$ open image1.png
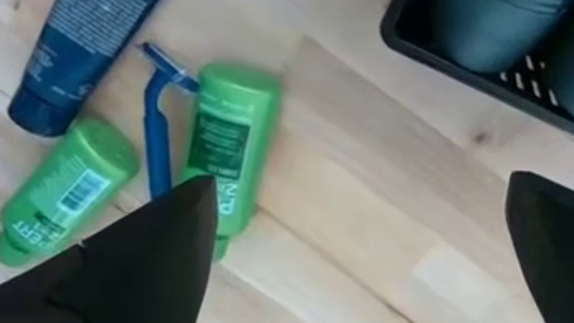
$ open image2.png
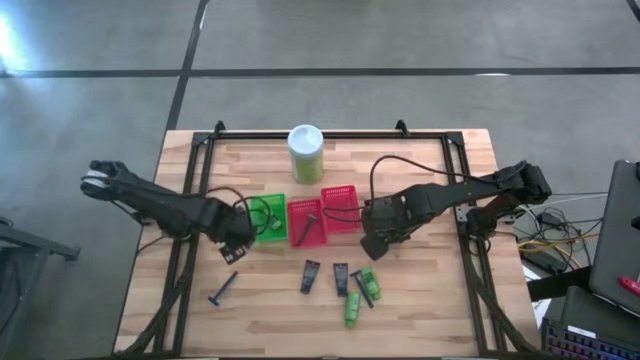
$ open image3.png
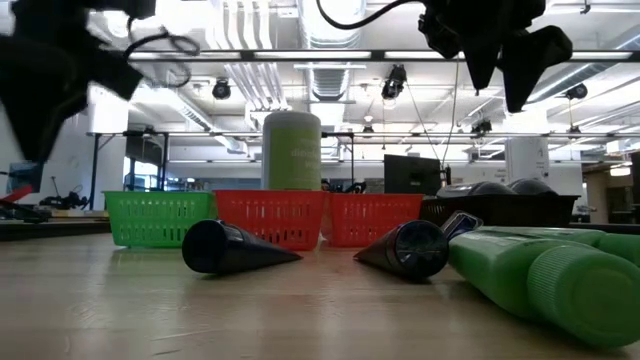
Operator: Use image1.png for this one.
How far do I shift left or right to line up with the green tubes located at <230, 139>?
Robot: The side offset from the fingertips to the green tubes located at <230, 139> works out to 5.2 cm to the left.
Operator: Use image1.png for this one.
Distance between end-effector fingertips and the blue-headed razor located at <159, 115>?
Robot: The blue-headed razor located at <159, 115> sits 16.4 cm from the gripper's fingertips.
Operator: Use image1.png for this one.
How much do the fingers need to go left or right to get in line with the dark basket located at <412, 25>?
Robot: Measured left/right from the fingertips, the dark basket located at <412, 25> sits 2.0 cm to the right.
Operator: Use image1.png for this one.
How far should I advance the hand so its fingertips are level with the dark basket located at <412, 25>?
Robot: In the gripper's forward direction, the gap from the tips to the dark basket located at <412, 25> measures 8.9 cm.
